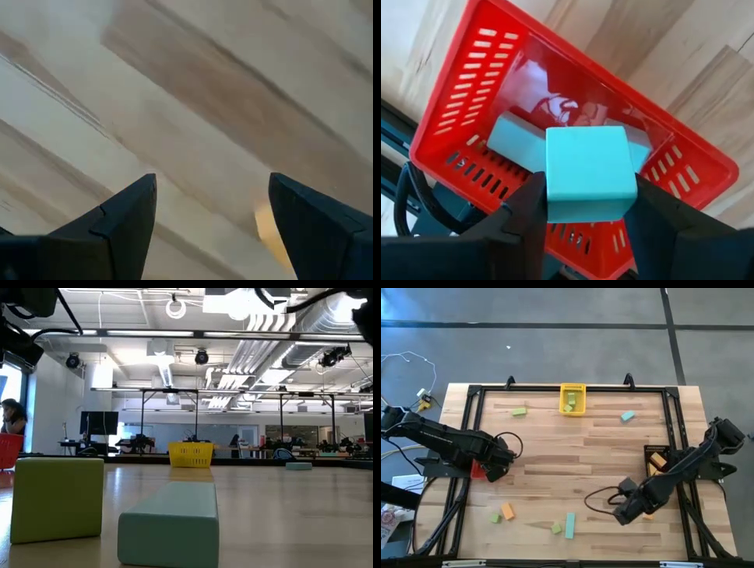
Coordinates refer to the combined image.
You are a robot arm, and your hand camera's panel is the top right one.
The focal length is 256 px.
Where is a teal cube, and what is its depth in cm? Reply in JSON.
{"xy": [588, 174], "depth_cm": 8.9}
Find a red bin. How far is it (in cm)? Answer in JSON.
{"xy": [465, 99], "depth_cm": 16.3}
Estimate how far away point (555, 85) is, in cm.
18.0
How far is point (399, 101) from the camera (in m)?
0.214
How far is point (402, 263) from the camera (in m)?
0.036
